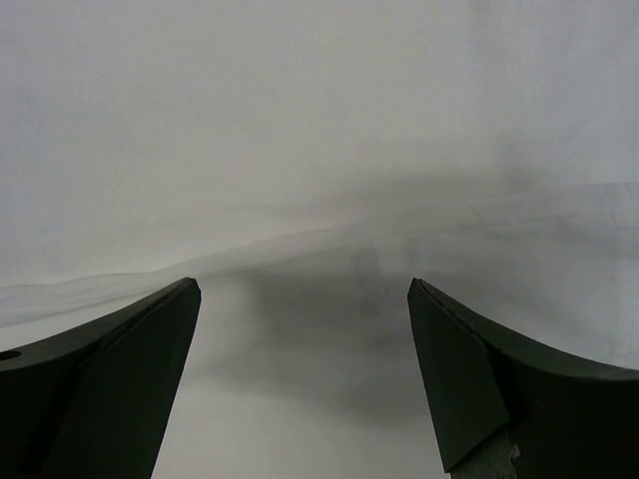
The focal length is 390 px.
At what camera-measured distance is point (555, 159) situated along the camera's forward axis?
15.6cm

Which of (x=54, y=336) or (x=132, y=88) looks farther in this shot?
(x=132, y=88)

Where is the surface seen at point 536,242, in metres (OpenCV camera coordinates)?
(0.093, -0.001, 0.166)

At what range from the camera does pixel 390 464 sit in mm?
206

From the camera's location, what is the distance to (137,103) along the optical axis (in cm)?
17.7

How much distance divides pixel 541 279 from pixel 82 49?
0.229 m

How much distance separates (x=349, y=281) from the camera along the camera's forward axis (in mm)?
184

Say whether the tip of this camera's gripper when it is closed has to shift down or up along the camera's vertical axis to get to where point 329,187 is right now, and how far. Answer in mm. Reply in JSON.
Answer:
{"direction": "up", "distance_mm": 42}

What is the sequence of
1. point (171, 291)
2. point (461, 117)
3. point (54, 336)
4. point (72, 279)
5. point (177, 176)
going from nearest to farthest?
point (54, 336), point (171, 291), point (461, 117), point (177, 176), point (72, 279)

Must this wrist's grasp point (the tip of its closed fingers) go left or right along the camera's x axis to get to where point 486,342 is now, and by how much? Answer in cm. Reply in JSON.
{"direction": "right", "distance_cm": 4.4}

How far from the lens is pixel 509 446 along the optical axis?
0.073 metres

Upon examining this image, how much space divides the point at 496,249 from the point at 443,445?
0.091m

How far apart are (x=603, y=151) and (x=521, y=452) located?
0.442 ft

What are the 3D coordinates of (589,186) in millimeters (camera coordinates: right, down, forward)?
(109, -24, 157)

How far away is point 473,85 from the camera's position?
6.06 inches

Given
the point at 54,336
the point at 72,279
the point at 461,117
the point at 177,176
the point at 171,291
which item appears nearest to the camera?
the point at 54,336

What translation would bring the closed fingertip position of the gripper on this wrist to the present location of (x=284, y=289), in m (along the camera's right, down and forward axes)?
(-0.011, 0.005, 0.040)

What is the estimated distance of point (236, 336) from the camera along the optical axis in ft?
0.659

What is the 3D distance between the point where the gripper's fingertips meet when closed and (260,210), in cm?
5.1

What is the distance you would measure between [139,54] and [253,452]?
21.1 cm

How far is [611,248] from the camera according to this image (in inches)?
6.36

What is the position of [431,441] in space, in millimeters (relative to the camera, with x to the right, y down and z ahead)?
(57, 100, 199)

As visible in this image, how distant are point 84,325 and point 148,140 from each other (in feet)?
0.366

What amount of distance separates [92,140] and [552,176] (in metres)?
0.207

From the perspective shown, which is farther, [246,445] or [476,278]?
[246,445]

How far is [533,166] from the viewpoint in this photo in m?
0.158
